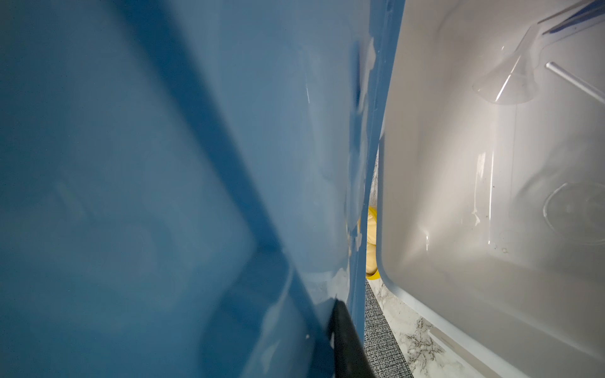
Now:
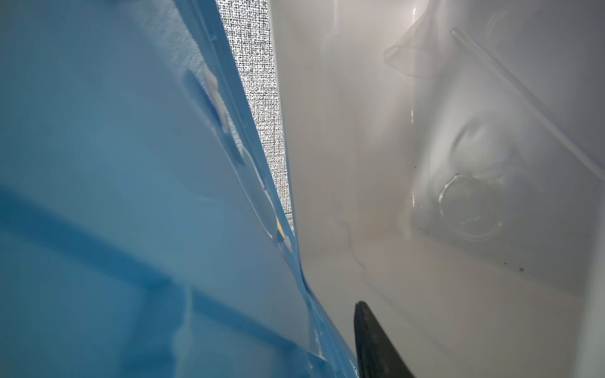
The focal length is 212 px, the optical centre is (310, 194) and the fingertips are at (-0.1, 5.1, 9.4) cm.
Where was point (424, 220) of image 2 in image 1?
[504, 237]
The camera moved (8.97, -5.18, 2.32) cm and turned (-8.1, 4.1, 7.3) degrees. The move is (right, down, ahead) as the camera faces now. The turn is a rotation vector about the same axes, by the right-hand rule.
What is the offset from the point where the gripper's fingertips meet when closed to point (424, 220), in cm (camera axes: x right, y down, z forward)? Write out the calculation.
Same point in image 1: (504, 237)
Lens distortion: small
Without the rotation = (504, 237) rotated by (8.1, -4.1, -7.3) degrees = (478, 183)
Shift in x = 478 − 424 = 54 px
Pixels from centre = 478 − 310 = 168 px
Depth = (focal length × move right − pixels from centre × move ahead) ÷ shift = (212 × 8.97 − 168 × 2.32) ÷ 54 = (1901.64 − 389.76) ÷ 54 = 1511.88 ÷ 54 = 28.0 cm
Right of the camera = (x − centre x) × depth ÷ focal length = (424 − 310) × 28.0 ÷ 212 = 15.1 cm
Down from the camera = (y − centre y) × depth ÷ focal length = (220 − 194) × 28.0 ÷ 212 = 3.4 cm
Offset = (right, down, depth) − fingertips = (15.1, 3.4, 28.0) − (-0.1, 5.1, 9.4) = (15.2, -1.7, 18.6) cm
Between the fingers? no
